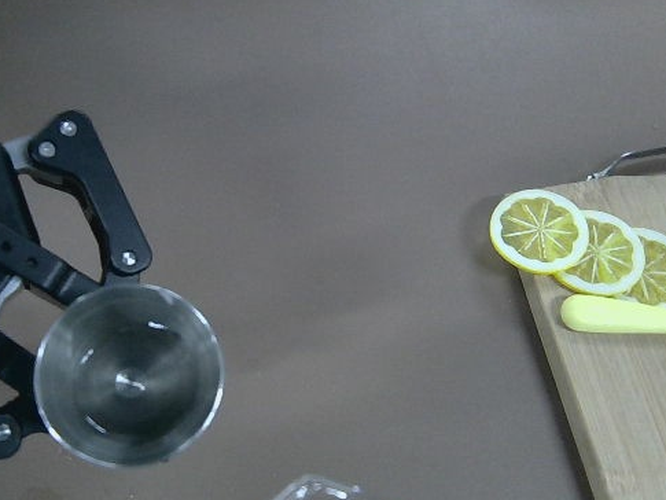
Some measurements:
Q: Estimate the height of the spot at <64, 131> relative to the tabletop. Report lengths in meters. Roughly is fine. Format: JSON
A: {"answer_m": 0.20}
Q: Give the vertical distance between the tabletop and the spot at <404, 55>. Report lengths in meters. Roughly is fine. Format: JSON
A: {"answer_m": 0.00}
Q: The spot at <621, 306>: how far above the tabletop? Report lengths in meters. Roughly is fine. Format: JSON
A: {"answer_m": 0.03}
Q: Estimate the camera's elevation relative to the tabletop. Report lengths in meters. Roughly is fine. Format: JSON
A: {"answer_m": 0.39}
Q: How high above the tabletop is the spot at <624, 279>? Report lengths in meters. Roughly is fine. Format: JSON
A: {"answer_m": 0.03}
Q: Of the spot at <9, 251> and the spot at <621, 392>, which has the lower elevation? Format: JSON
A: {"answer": "spot at <621, 392>"}
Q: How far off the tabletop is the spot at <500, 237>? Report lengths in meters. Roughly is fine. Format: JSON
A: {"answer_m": 0.02}
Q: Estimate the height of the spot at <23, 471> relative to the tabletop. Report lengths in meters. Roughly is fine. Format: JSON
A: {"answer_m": 0.00}
